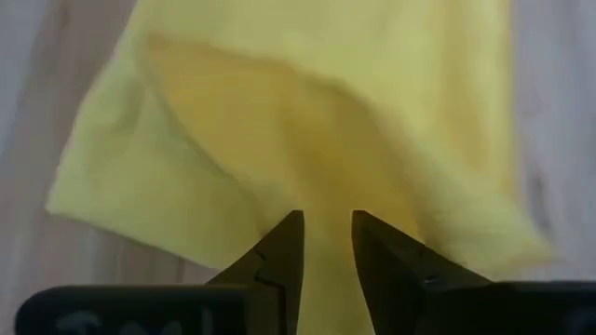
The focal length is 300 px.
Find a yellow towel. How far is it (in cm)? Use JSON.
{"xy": [274, 106], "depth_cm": 14.3}
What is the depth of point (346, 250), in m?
0.126
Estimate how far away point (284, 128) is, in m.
0.141
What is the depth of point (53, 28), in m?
0.141
